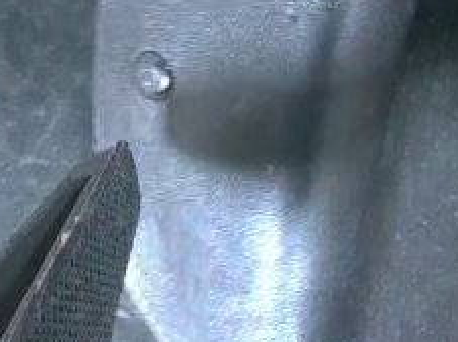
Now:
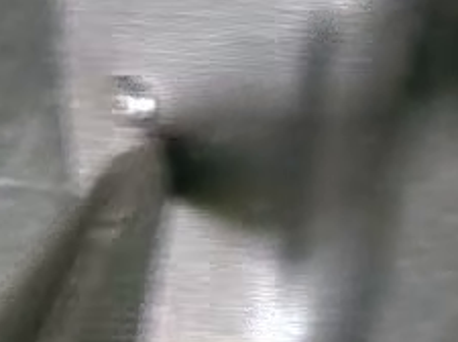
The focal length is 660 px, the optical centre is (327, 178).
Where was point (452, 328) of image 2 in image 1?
[445, 301]
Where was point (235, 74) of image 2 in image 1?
[256, 47]
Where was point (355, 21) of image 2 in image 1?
[358, 0]
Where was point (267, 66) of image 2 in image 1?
[281, 40]
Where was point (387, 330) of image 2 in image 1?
[385, 303]
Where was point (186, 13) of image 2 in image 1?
out of view
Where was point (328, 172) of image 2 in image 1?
[337, 136]
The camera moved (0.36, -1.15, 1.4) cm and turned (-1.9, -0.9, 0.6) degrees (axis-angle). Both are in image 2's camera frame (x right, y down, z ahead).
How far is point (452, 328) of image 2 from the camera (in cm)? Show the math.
Match in image 1: (445, 301)
Lens distortion: small
With the camera's turn undone = (445, 301) rotated by (1.9, 0.9, -0.6) degrees = (456, 278)
Parallax in y = 278 - 328 = -50 px
Pixels from centre = 278 - 178 = 100 px
Depth = (focal length * move down - pixels from centre * move ahead) / parallax = (660 * (-1.15) - 100 * 1.4) / (-50) = (-759 - 140) / (-50) = -899 / (-50) = 18.0 cm
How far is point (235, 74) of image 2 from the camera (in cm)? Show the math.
Match in image 1: (256, 47)
Lens distortion: small
With the camera's turn undone = (256, 47) rotated by (1.9, 0.9, -0.6) degrees = (265, 25)
Parallax in y = 25 - 74 = -49 px
Pixels from centre = 25 - 178 = -153 px
Depth = (focal length * move down - pixels from centre * move ahead) / parallax = (660 * (-1.15) - (-153) * 1.4) / (-49) = (-759 - (-214.2)) / (-49) = -544.8 / (-49) = 11.1 cm
